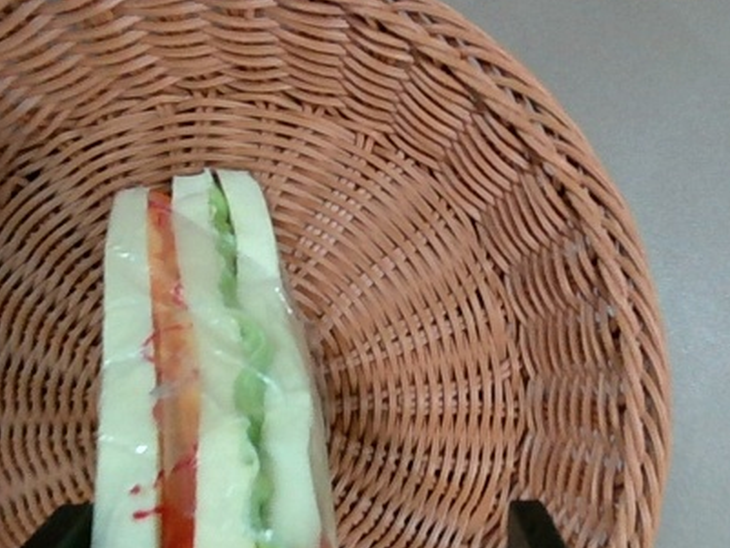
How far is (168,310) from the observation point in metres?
0.189

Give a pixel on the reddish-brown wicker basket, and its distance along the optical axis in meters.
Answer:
[506, 283], 0.248 meters

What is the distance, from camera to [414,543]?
253 millimetres

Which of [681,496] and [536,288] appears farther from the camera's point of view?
[681,496]

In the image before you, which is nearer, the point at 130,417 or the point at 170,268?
the point at 130,417

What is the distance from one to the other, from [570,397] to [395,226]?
8.3cm

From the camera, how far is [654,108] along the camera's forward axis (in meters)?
0.257

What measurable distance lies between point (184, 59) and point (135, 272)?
7.9 cm

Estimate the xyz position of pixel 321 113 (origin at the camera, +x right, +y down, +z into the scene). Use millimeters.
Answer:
(-15, -56, 250)

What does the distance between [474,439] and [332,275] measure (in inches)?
3.04

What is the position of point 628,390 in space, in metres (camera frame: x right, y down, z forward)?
(0.080, 0.035, 0.209)

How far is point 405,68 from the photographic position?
220 mm

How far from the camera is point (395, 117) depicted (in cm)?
23.9

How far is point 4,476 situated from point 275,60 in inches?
6.80

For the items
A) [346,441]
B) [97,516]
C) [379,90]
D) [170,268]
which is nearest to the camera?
[97,516]

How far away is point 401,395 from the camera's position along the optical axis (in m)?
0.251

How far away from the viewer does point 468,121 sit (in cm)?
22.0

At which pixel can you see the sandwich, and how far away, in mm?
(204,410), 162 mm

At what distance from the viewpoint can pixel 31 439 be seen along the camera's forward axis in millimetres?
253
